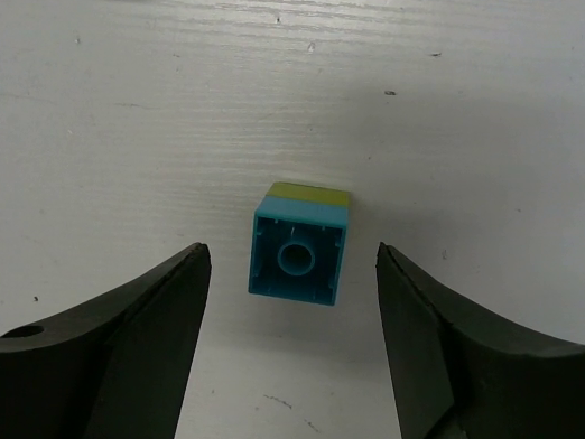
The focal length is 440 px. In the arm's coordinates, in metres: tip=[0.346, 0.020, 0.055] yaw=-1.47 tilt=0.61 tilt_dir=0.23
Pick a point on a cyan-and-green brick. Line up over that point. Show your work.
Cyan-and-green brick: pixel (299, 268)
Where the gripper would land: (293, 251)
Error right in the image ≈ 0.002 m
Error up in the image ≈ -0.006 m
Image right, in the arm's axes = (cos(yaw), sin(yaw)) = (cos(-1.47), sin(-1.47)) = (0.101, -0.995)
Image up, in the arm's axes = (-sin(yaw), cos(yaw)) = (0.995, 0.101)
Move = error right · image right + error up · image up = 0.002 · (0.101, -0.995) + (-0.006) · (0.995, 0.101) = (-0.006, -0.003) m
New position = tip + move = (0.346, 0.020) + (-0.006, -0.003) = (0.340, 0.017) m
Length of the move = √((-0.006)² + (-0.003)²) = 0.007 m
Lined up before the move (within 0.02 m)? 0.007 < 0.02, so yes
